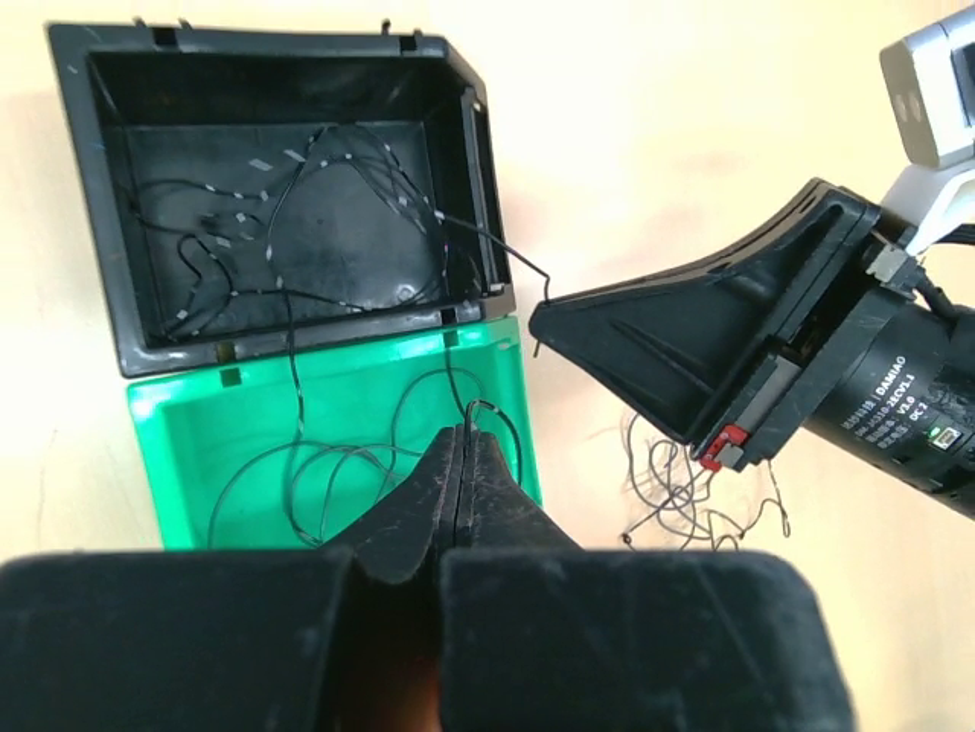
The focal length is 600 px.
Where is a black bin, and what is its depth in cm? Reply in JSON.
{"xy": [290, 186], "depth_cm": 29.5}
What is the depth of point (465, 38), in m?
0.331
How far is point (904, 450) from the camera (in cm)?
19.8
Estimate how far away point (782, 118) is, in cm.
43.5
